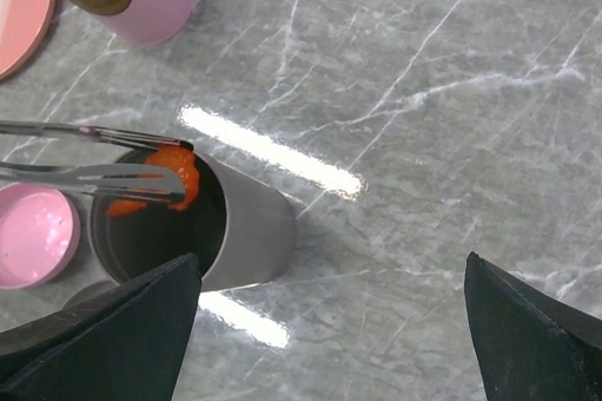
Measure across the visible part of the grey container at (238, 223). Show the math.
True span ≈ 17.3 cm
Edges: (90, 211), (294, 231)
Apparent span = sqrt((294 - 90)^2 + (231 - 211)^2) = 205 px
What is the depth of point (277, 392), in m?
0.434
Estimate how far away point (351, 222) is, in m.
0.440
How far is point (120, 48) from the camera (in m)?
0.506
